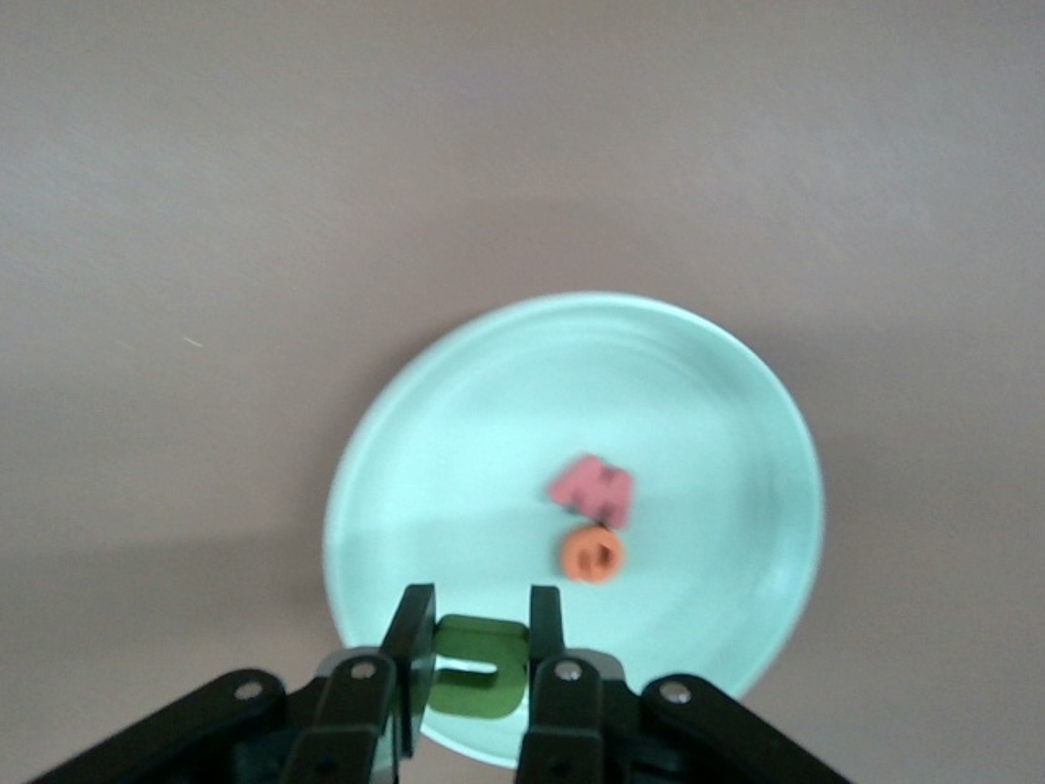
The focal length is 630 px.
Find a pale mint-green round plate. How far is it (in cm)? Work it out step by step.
Location: (626, 379)
Edge pixels: (349, 447), (821, 521)
Span in pixels = sqrt((821 - 349)**2 + (521 - 447)**2) = 478 px
True span ~ 19.5 cm
Distance from the camera = focal length * true span / span in pixels = 630 * 19.5 / 478 = 25.7 cm
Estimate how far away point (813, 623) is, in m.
0.301
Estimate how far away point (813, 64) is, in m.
0.253
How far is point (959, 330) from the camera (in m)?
0.286
